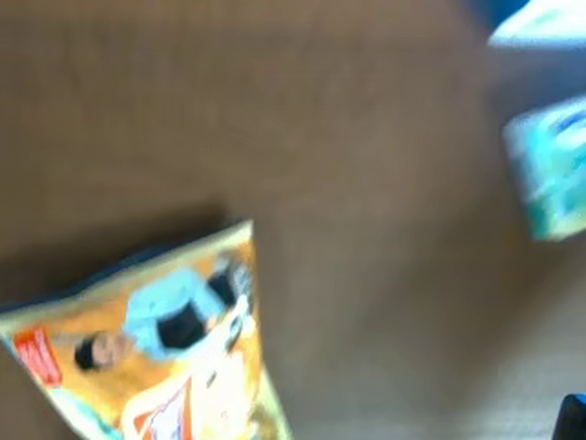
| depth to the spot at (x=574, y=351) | 40.1 centimeters |
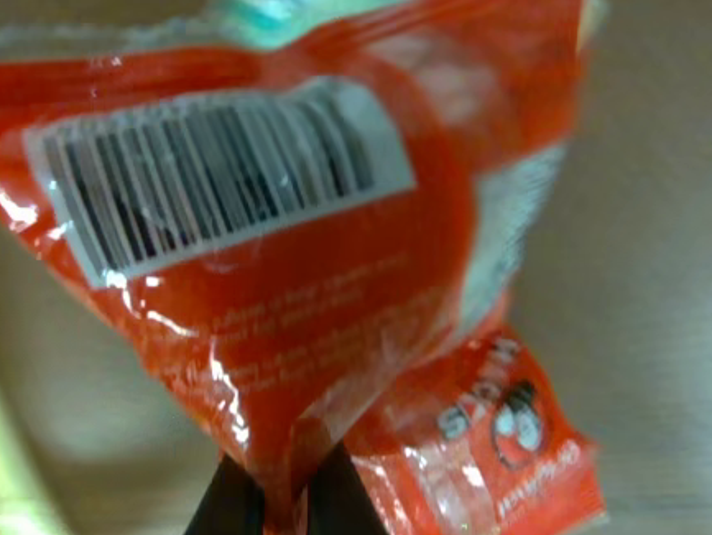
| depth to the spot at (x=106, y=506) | 18.6 centimeters |
